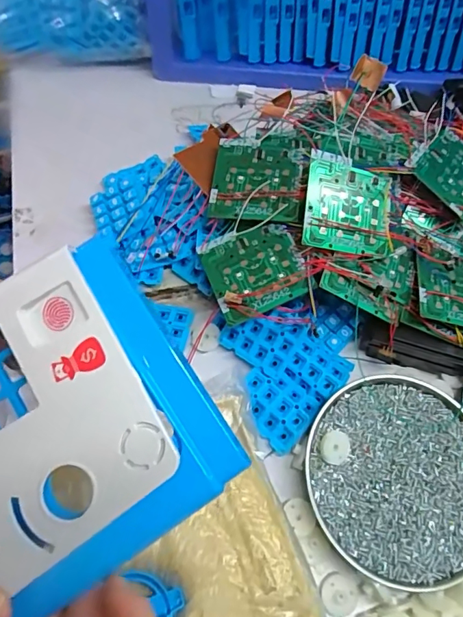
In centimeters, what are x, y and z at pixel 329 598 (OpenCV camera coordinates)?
(6.3, 18.4, 30.8)

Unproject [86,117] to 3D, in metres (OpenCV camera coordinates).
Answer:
(-0.160, -0.214, 0.528)

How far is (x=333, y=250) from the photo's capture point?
1.140 feet

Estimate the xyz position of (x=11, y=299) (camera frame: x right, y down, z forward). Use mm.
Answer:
(-93, -5, 211)

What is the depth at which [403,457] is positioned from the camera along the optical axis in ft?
1.130

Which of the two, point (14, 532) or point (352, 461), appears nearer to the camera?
point (14, 532)

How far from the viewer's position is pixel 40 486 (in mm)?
201

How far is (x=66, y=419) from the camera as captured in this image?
0.665ft

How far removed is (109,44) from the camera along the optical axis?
526 millimetres

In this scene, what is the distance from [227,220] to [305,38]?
29.0 cm

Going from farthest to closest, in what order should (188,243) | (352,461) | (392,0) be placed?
(392,0)
(188,243)
(352,461)

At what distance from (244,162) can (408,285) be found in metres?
0.168

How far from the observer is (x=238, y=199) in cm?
37.5

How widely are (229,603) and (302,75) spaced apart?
0.528m

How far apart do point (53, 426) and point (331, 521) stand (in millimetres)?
206

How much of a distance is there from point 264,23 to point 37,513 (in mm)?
515

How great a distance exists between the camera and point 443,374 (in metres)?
0.377

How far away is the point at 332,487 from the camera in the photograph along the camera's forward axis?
335mm

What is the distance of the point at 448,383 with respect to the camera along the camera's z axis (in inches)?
14.82

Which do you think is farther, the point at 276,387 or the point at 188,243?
the point at 188,243

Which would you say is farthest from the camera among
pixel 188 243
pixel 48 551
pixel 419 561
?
pixel 188 243

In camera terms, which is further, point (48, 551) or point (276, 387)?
point (276, 387)

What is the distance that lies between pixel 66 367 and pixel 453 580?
10.61 inches
